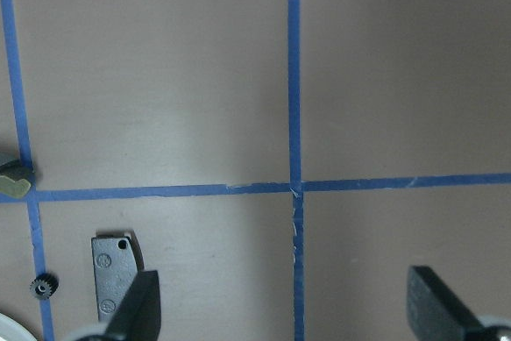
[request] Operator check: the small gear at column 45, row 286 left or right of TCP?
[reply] Left
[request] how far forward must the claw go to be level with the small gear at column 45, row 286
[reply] 19.9 cm
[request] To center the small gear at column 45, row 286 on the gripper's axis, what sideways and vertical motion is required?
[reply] Left by 20.0 cm, then down by 10.7 cm
